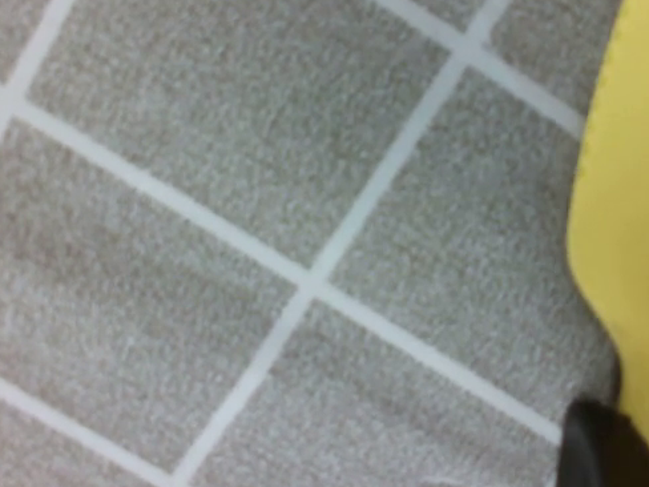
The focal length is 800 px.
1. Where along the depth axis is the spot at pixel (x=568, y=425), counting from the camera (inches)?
Its depth is about 4.4 in.
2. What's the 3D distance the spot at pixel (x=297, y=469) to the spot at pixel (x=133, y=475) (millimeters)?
It comes to 25 mm.
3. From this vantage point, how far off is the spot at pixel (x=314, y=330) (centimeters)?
Roughly 11.8 cm.
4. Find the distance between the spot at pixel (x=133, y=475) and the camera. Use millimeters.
Depth: 123 mm.
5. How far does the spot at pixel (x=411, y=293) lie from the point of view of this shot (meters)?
About 0.117 m from the camera.
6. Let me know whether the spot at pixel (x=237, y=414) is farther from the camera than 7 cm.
Yes.
